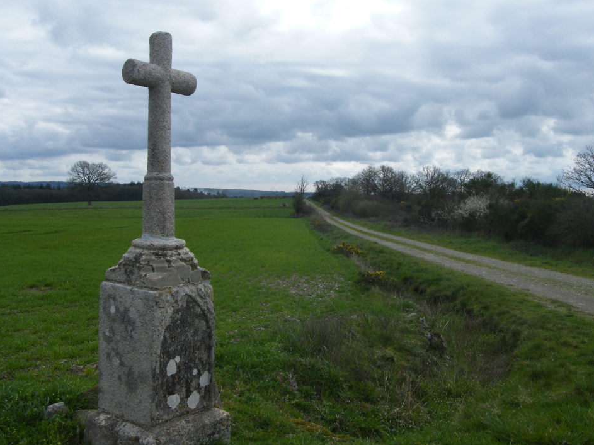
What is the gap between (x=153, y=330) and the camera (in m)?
3.60

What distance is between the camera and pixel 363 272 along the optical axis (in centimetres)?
1662

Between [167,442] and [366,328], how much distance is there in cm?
669

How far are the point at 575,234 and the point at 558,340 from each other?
564 inches

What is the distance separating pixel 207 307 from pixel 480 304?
9.98 m

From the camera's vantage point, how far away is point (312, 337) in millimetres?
8191

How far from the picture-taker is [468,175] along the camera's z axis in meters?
54.9

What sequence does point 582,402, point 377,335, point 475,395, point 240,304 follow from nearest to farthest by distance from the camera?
point 582,402, point 475,395, point 377,335, point 240,304

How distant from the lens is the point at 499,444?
4.25 metres

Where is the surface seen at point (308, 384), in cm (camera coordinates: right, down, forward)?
(18, 243, 643)

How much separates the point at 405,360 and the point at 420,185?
2370 inches

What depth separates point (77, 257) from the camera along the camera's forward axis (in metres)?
21.6

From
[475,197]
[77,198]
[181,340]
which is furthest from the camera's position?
[77,198]

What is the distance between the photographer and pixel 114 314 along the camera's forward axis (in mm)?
3866

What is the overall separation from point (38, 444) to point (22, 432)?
0.62 feet

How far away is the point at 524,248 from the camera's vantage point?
2239cm

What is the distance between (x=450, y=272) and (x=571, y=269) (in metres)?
4.73

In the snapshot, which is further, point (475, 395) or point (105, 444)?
point (475, 395)

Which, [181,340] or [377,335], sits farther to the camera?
[377,335]

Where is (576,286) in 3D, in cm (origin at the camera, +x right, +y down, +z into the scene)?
(869, 199, 1331)

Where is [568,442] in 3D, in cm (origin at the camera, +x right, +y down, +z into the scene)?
(265, 215, 414)

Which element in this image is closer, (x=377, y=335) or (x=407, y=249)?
(x=377, y=335)

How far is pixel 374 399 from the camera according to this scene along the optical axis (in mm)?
6358
